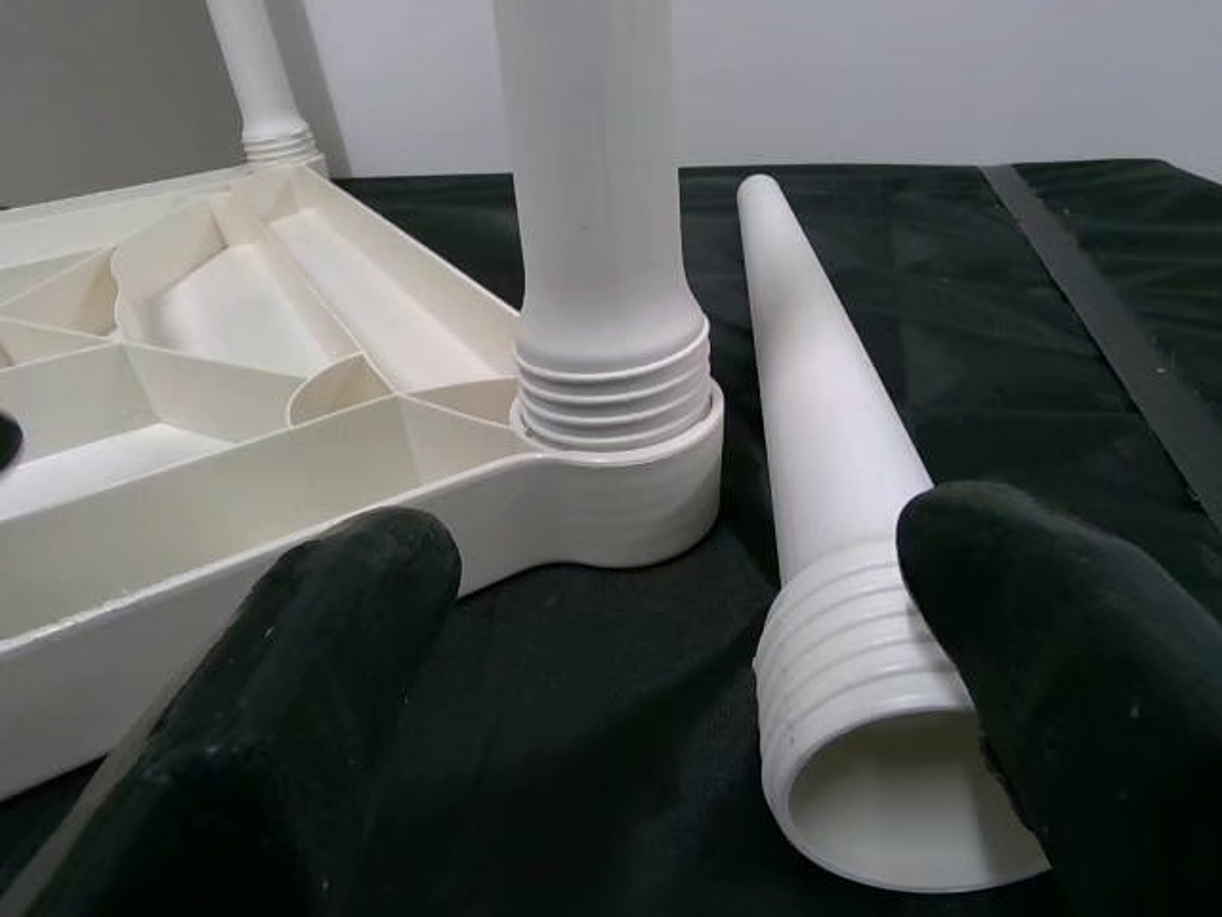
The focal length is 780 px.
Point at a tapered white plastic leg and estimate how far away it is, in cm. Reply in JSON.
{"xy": [613, 339], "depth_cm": 17.1}
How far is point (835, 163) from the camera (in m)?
0.531
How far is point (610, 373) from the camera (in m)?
0.173
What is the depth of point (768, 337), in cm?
22.6
